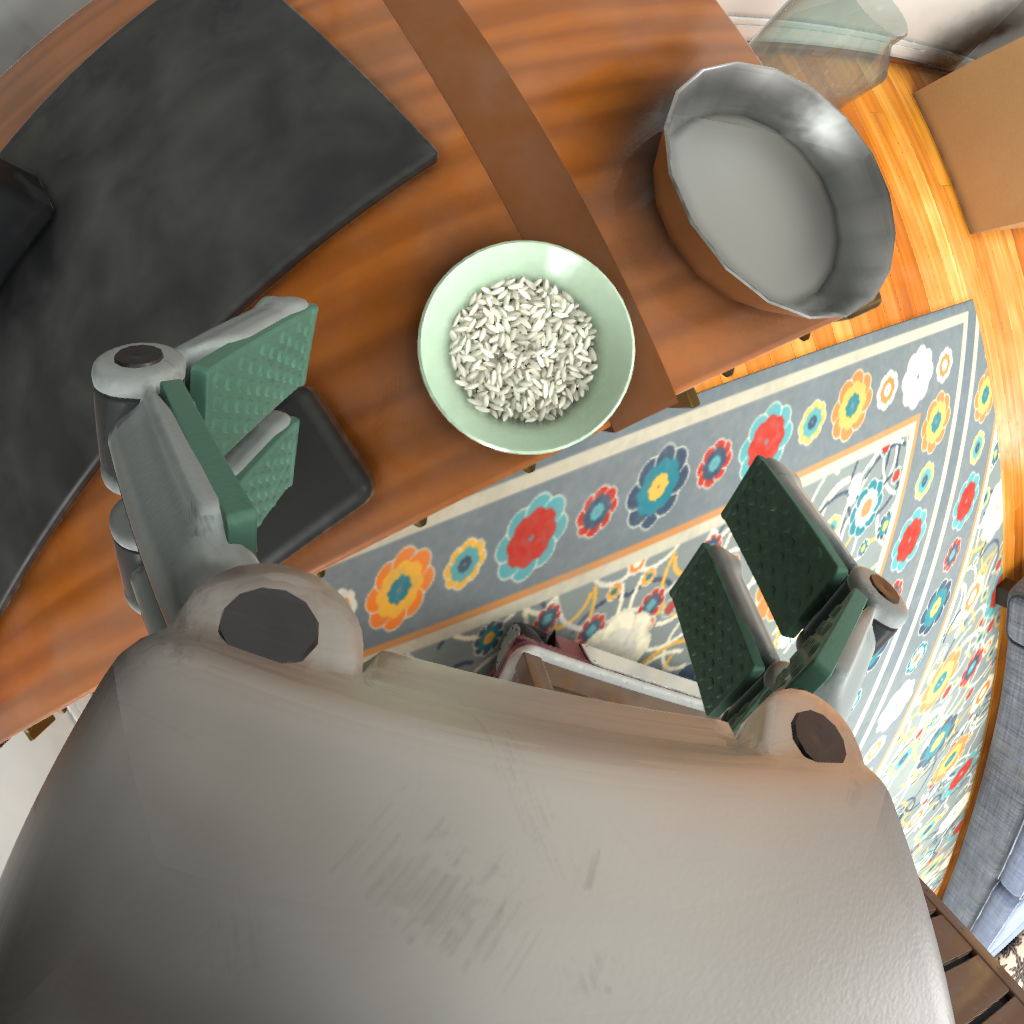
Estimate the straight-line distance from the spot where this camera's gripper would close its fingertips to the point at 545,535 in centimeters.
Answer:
70.9

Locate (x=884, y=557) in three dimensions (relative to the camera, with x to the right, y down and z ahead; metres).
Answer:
(0.811, 0.099, 0.932)

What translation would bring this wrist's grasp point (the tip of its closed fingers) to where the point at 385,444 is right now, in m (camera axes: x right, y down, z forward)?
(-0.059, -0.019, 0.100)

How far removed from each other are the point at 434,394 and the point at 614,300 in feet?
0.279

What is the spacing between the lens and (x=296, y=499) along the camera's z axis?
204 millimetres

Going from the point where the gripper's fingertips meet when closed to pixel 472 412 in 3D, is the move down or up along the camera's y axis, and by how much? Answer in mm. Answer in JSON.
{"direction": "up", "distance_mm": 30}

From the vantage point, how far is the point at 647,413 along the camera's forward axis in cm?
24.0

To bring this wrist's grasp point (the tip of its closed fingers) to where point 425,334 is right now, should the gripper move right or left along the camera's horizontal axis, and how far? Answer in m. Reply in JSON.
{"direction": "left", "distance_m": 0.036}

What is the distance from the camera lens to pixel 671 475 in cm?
83.9

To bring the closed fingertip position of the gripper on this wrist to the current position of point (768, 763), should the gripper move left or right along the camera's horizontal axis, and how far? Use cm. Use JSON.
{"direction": "right", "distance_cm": 2.3}

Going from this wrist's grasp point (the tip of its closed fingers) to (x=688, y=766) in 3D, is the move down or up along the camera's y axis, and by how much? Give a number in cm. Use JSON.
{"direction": "down", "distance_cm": 3.3}

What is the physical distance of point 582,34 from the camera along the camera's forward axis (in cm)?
19.6

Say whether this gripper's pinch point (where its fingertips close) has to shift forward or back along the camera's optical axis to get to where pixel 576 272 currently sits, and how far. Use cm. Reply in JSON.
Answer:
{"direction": "forward", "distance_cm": 7.5}

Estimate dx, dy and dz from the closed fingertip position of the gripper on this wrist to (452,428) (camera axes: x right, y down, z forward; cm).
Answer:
(-2.8, -2.6, 10.2)

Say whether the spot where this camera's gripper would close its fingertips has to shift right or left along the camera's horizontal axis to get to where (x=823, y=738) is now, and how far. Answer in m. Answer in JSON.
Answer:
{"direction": "right", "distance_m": 0.033}

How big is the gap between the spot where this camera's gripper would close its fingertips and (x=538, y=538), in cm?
70.8

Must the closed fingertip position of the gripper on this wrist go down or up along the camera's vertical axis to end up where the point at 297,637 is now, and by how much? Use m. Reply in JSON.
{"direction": "down", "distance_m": 0.021}

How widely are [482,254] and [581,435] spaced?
8.5 cm

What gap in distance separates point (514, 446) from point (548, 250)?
84mm

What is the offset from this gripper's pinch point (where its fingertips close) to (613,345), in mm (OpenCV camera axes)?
(42, -60, 85)
